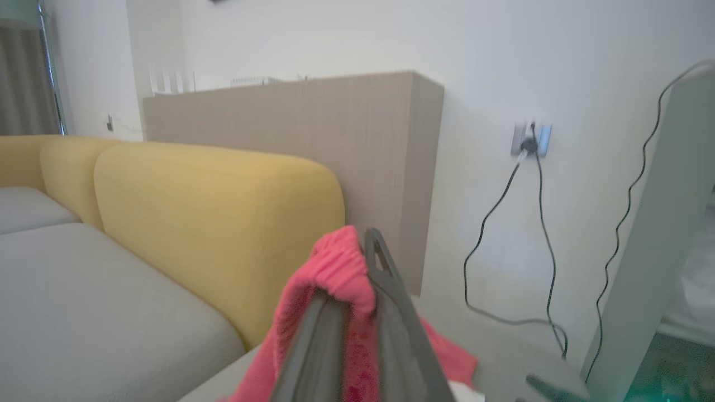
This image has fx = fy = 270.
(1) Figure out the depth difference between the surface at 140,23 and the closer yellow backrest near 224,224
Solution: 28.5 in
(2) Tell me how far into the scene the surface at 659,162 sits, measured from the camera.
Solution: 22.1 in
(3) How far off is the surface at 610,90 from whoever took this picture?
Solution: 24.3 in
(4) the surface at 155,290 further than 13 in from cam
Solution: yes
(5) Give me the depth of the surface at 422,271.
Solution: 38.4 in
